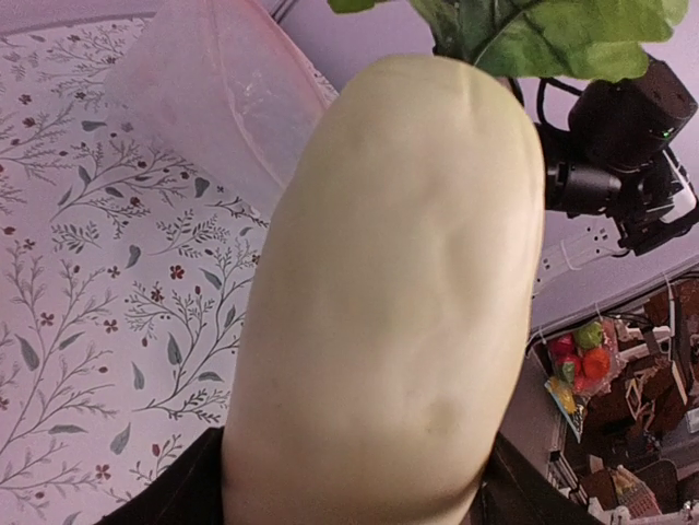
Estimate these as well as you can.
which is nearer, pixel x=168, y=241 or pixel x=71, y=210
Reply in plain English.

Going with pixel x=71, y=210.

which is nearer, pixel x=338, y=82 or pixel x=356, y=314
Reply in plain English.

Going with pixel x=356, y=314.

which is nearer, pixel x=377, y=207 or pixel x=173, y=289
Reply in plain English.

Going with pixel x=377, y=207.

What distance separates pixel x=417, y=450 from the camera? Reply in plain English.

Maybe 5.9 cm.

how far is pixel x=356, y=314 from pixel x=377, y=207 in real life
Reply in plain English.

Around 1.8 cm, point to point.

